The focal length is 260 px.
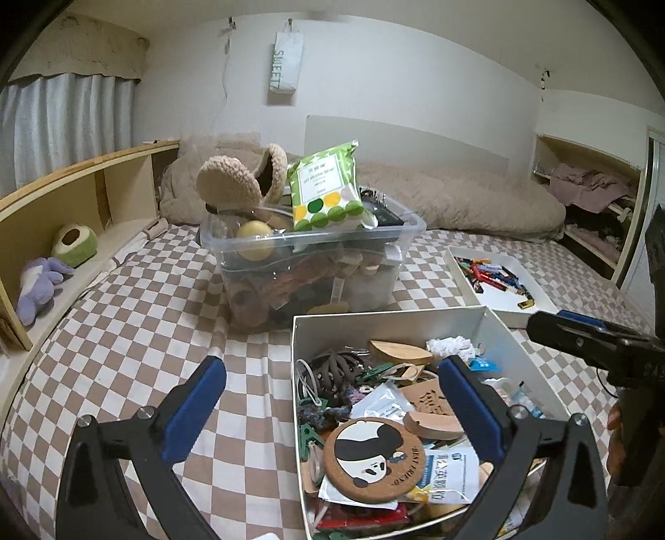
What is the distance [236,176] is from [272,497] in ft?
1.311

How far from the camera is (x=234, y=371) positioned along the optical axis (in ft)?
1.198

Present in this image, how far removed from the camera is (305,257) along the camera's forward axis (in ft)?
1.281

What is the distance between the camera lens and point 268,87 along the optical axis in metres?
0.846

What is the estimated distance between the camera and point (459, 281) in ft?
1.969

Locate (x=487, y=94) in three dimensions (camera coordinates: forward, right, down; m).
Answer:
(0.885, 0.849, -1.029)

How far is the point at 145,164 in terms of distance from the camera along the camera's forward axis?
65.4 centimetres

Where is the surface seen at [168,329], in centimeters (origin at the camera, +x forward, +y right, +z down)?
(40.4, -30.4, 8.2)

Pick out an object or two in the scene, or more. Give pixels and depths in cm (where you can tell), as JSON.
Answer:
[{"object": "round cork panda coaster", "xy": [374, 459], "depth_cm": 18.7}, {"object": "beige duvet", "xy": [457, 200], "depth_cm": 87.2}, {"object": "white box", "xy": [387, 322], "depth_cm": 34.1}, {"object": "green wipes pack", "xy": [324, 187], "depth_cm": 35.7}, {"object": "clear plastic bin", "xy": [316, 258]}, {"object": "wooden shelf", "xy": [62, 216]}]

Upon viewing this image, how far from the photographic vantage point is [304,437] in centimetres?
25.1

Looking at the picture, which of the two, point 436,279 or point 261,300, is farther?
point 436,279

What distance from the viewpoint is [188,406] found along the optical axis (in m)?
0.073

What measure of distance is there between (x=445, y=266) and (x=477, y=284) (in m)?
0.121

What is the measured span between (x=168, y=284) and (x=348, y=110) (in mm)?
1004

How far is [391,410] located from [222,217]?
1.144 ft

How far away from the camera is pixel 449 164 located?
110.1cm

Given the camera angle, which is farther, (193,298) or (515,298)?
(515,298)

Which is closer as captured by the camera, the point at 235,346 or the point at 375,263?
the point at 235,346
